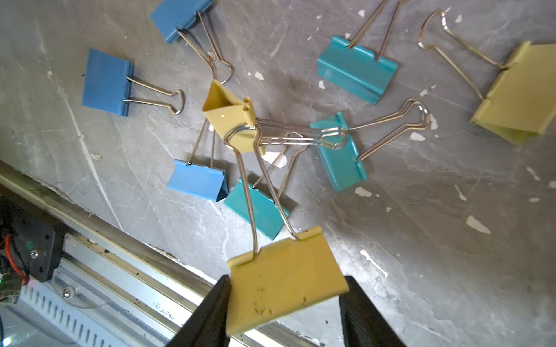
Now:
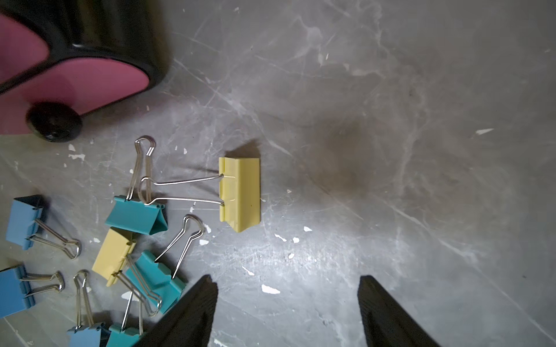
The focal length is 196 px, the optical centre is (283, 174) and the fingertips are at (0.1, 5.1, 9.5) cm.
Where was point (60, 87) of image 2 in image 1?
out of view
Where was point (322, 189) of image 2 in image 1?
out of view
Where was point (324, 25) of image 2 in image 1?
out of view
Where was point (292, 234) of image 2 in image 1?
[551, 176]
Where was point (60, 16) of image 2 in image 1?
out of view
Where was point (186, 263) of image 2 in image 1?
[378, 151]
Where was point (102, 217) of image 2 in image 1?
[284, 51]
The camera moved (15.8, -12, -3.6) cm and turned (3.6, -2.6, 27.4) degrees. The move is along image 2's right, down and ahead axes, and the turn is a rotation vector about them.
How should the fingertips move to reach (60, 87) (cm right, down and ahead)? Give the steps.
Match in image 1: out of view, so can't triangulate
Estimated depth ≈ 13.9 cm
Right of the camera ≈ -15.9 cm
Down from the camera ≈ -5.8 cm
From the fingertips = (right, down, depth) − fingertips = (-15.9, -5.8, 13.9) − (0.1, 5.1, 9.5) = (-16.0, -10.9, 4.4) cm
Is that point where the fingertips would close? no
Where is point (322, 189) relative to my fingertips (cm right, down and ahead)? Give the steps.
Match in image 1: out of view, so can't triangulate
Estimated depth ≈ 15.0 cm
Right of the camera = (x − centre x) × depth ÷ focal length = (322 − 283) × 15.0 ÷ 196 = 3.0 cm
Down from the camera = (y − centre y) × depth ÷ focal length = (189 − 174) × 15.0 ÷ 196 = 1.1 cm
From the fingertips = (right, down, depth) − fingertips = (3.0, 1.1, 15.0) − (0.1, 5.1, 9.5) = (2.9, -4.0, 5.5) cm
Is that point where the fingertips would close? no
